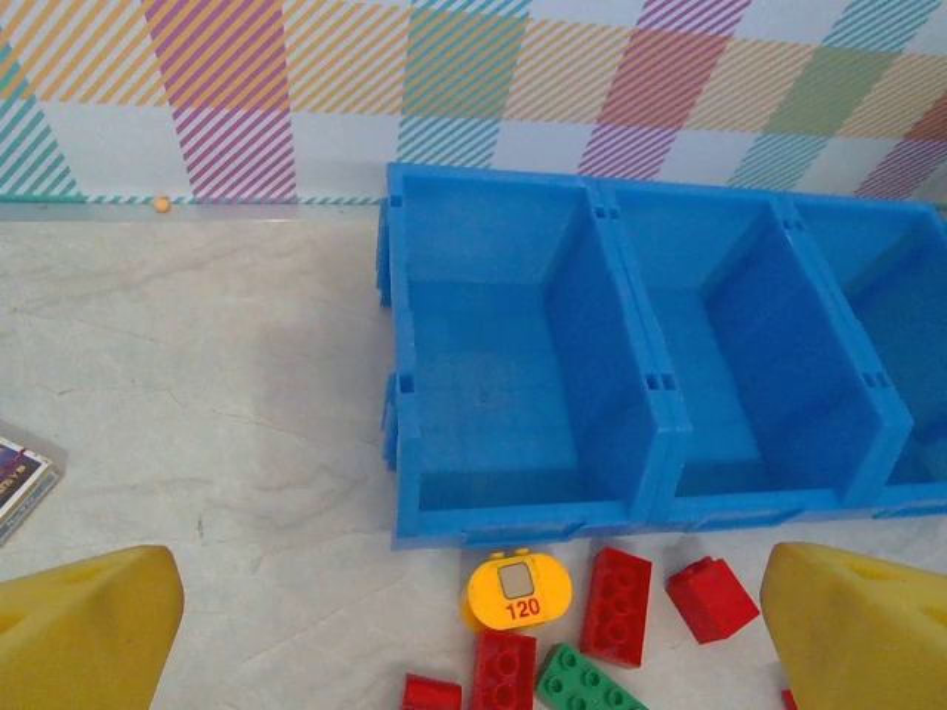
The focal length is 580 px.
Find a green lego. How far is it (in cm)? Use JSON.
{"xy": [570, 684], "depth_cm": 33.1}
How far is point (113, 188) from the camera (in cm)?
48.7
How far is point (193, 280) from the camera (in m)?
0.451
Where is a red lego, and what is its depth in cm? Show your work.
Location: (616, 607)
Opposite edges: (609, 660), (626, 554)
Apparent size = sqrt((626 - 609)^2 + (660 - 554)^2) = 107 px
True size: about 6.4 cm
Depth = focal length * true size / apparent size = 580 * 6.4 / 107 = 34.7 cm
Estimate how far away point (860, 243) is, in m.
0.505
